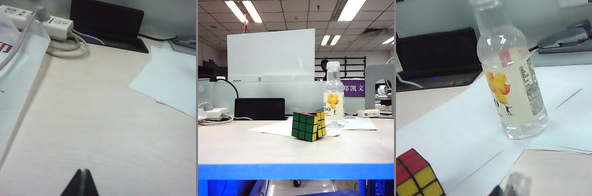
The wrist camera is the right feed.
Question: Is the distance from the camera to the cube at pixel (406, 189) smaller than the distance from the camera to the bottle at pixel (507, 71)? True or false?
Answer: true

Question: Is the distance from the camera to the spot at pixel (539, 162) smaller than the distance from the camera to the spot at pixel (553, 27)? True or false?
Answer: true

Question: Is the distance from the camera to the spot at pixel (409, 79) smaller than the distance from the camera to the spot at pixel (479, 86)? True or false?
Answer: false

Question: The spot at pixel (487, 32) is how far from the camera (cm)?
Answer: around 34.6 cm

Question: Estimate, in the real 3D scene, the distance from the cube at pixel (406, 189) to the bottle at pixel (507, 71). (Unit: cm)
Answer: around 16.0 cm

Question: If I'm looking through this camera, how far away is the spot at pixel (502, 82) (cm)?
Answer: around 36.0 cm

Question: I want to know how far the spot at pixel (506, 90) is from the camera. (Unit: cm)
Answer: around 36.5 cm

